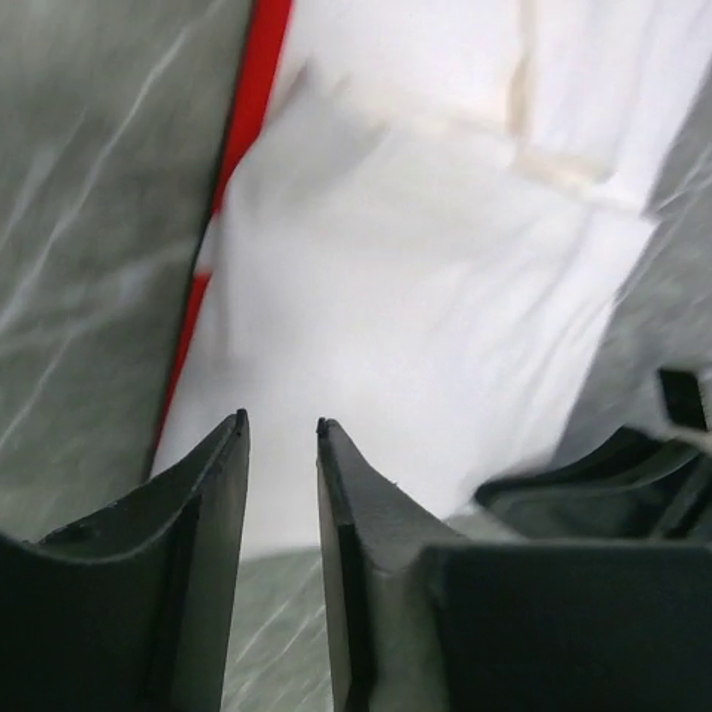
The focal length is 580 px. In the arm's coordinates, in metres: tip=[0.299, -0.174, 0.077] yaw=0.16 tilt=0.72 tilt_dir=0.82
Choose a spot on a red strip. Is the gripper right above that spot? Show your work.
Red strip: at (255, 89)
Going straight down, the gripper lands at: (173, 334)
Gap right in the picture ≈ 0.034 m
Gap up in the picture ≈ 0.077 m
Picture right, in the arm's axes = (cos(yaw), sin(yaw)) = (cos(0.16), sin(0.16)) = (0.987, 0.159)
Picture up, in the arm's axes = (-sin(yaw), cos(yaw)) = (-0.159, 0.987)
Move = gap right × picture right + gap up × picture up = 0.034 × (0.987, 0.159) + 0.077 × (-0.159, 0.987) = (0.021, 0.081) m
Target = tip + move = (0.299, -0.174) + (0.021, 0.081) = (0.320, -0.093) m
Length of the move = √(0.021² + 0.081²) = 0.084 m
Lined up (within 0.02 m)? 0.084 ≥ 0.02, so no
